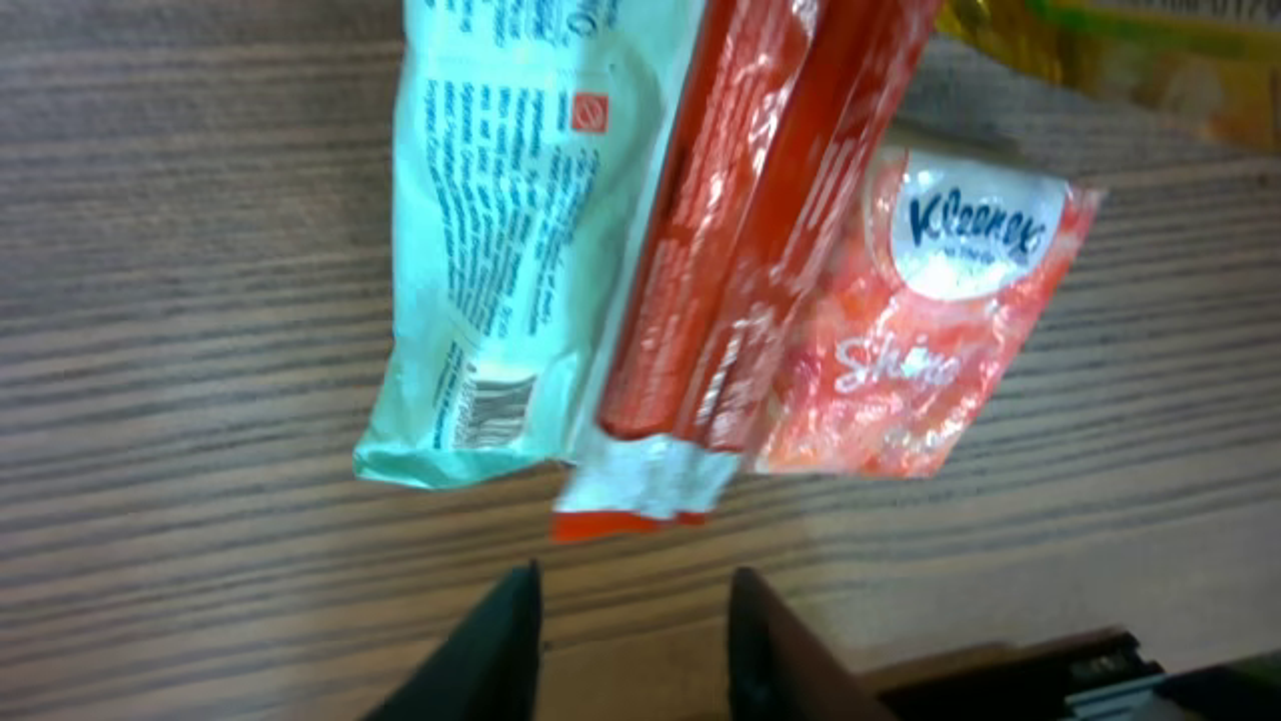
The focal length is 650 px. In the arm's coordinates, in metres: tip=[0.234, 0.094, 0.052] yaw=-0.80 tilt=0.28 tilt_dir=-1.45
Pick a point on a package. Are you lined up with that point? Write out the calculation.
Package: at (953, 253)
Where the gripper would land: (572, 354)
Error right in the picture ≈ 0.069 m
Error up in the picture ≈ 0.032 m
Picture right, in the arm's axes = (cos(yaw), sin(yaw)) = (cos(-0.80), sin(-0.80)) = (0.697, -0.717)
Picture up, in the arm's axes = (-sin(yaw), cos(yaw)) = (0.717, 0.697)
Move = error right × picture right + error up × picture up = 0.069 × (0.697, -0.717) + 0.032 × (0.717, 0.697) = (0.071, -0.027) m
New position = tip + move = (0.234, 0.094) + (0.071, -0.027) = (0.305, 0.067) m
Length of the move = √(0.071² + (-0.027)²) = 0.076 m
Lined up (within 0.02 m)? 0.076 ≥ 0.02, so no
